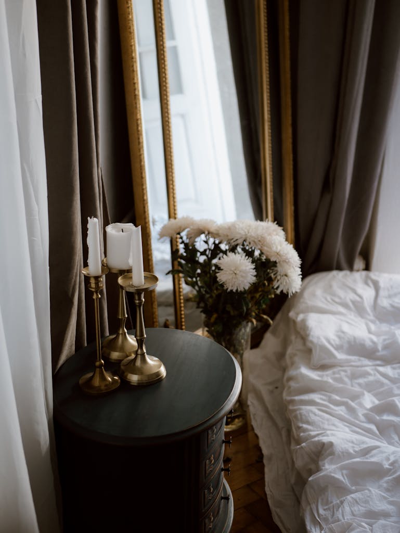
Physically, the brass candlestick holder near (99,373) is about 0.25 m in length.
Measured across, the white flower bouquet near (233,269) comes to 0.38 m.
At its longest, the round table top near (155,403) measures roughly 0.38 m.
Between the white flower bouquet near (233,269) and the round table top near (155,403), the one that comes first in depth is the round table top.
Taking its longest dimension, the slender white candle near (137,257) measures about 0.11 m.
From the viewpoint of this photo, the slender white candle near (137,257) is 1.43 m away.
